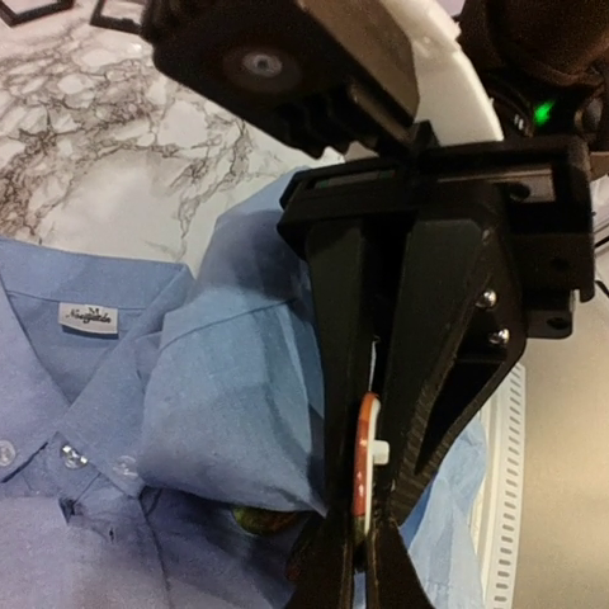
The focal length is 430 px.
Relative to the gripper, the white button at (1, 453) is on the left.
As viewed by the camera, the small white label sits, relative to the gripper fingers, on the left.
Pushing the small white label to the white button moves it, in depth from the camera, closer
